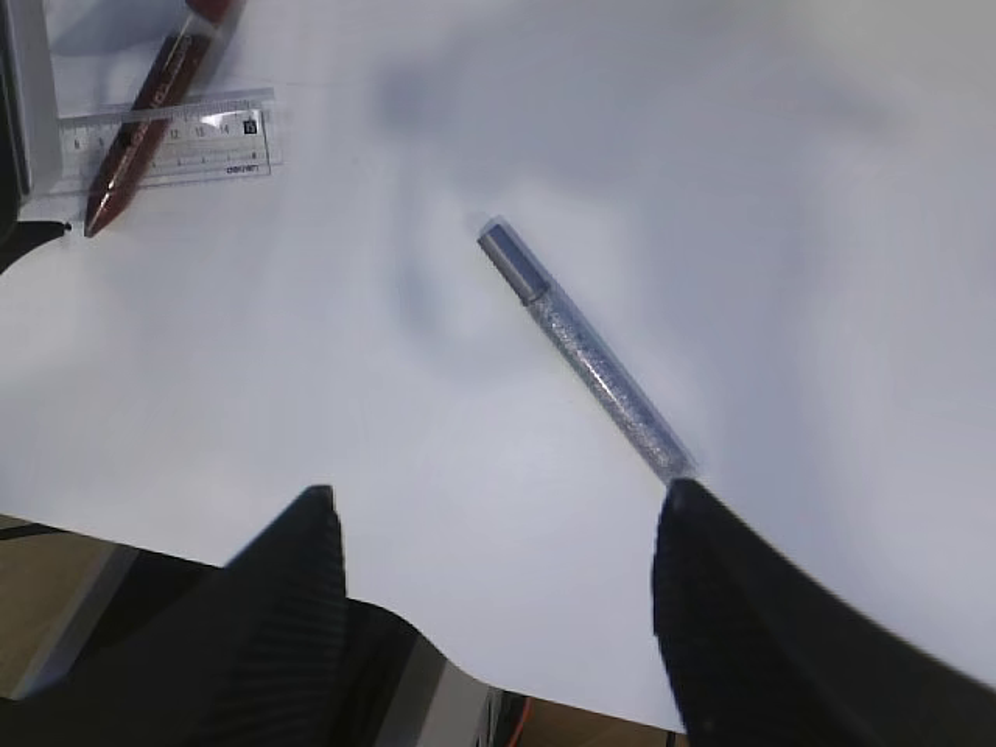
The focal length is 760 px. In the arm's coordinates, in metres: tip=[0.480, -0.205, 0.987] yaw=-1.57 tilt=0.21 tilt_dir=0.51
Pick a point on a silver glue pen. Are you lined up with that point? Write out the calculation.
Silver glue pen: at (551, 307)
Going straight down, the gripper lands at: (533, 297)
Gap right in the image ~ 0.007 m
Gap up in the image ~ -0.004 m
Image right, in the arm's axes = (cos(yaw), sin(yaw)) = (cos(-1.57), sin(-1.57)) = (0.001, -1.000)
Image up, in the arm's axes = (-sin(yaw), cos(yaw)) = (1.000, 0.001)
Move = gap right * image right + gap up * image up = 0.007 * (0.001, -1.000) + (-0.004) * (1.000, 0.001) = (-0.004, -0.007) m
New position = tip + move = (0.480, -0.205) + (-0.004, -0.007) = (0.476, -0.212) m
Length of the move = sqrt((-0.004)**2 + (-0.007)**2) = 0.008 m
Lined up (within 0.02 m)? 0.008 < 0.02, so yes
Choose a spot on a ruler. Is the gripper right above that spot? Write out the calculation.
Ruler: at (220, 136)
Going straight down, the gripper lands at: (533, 297)
Gap right in the image ~ -0.127 m
Gap up in the image ~ 0.061 m
Image right, in the arm's axes = (cos(yaw), sin(yaw)) = (cos(-1.57), sin(-1.57)) = (0.001, -1.000)
Image up, in the arm's axes = (-sin(yaw), cos(yaw)) = (1.000, 0.001)
Move = gap right * image right + gap up * image up = -0.127 * (0.001, -1.000) + 0.061 * (1.000, 0.001) = (0.061, 0.127) m
New position = tip + move = (0.480, -0.205) + (0.061, 0.127) = (0.541, -0.078) m
Length of the move = sqrt(0.061**2 + 0.127**2) = 0.141 m
Lined up (within 0.02 m)? 0.141 >= 0.02, so no
